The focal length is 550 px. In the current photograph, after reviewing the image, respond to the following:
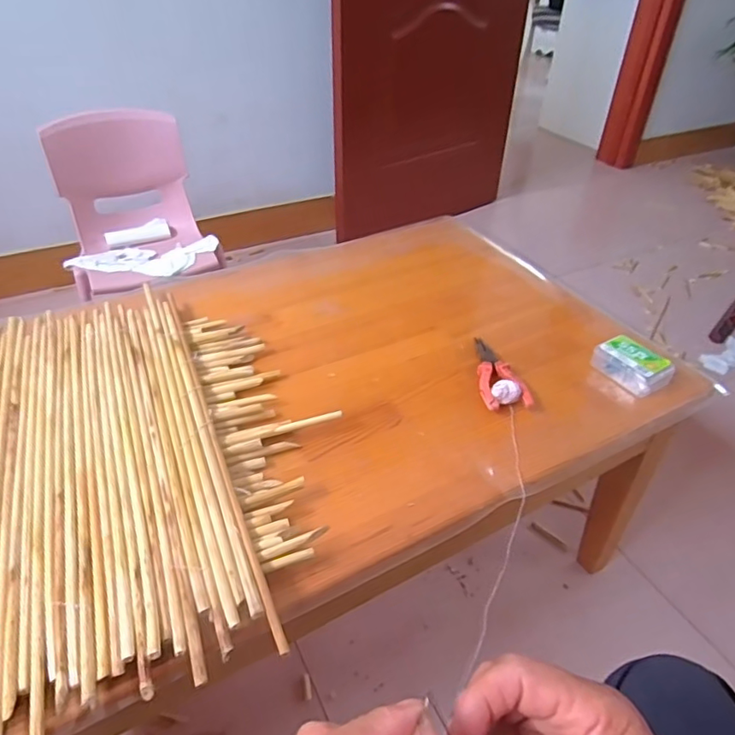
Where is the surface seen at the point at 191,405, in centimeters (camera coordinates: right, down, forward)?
(-19.9, 4.3, 62.5)

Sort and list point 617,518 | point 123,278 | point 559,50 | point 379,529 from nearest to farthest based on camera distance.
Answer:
point 379,529, point 617,518, point 123,278, point 559,50

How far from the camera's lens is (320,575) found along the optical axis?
50.8 cm

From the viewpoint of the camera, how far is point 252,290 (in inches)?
33.97

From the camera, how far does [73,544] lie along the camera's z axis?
19.23 inches

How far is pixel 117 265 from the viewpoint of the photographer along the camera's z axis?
3.885 ft

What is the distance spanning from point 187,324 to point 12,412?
234mm

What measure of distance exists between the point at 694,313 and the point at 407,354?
111.3 centimetres

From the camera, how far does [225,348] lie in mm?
734

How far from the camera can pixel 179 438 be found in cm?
58.5

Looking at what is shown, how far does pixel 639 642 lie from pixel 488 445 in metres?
0.521

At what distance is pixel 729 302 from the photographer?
1.504 meters

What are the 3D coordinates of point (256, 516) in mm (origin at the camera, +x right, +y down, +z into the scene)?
(-106, 142, 527)

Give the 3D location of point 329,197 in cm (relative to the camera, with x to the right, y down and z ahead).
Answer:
(-12.5, -55.6, 181.1)

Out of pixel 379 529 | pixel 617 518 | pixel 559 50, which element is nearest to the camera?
pixel 379 529

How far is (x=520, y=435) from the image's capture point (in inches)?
25.35

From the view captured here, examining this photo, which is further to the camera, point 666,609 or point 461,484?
point 666,609

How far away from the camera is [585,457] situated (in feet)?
2.019

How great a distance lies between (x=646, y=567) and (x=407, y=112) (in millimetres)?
1350

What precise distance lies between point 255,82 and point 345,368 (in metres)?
1.241

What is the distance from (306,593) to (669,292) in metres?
1.479

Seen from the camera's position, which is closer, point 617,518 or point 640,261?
point 617,518

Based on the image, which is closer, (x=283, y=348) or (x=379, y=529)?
(x=379, y=529)
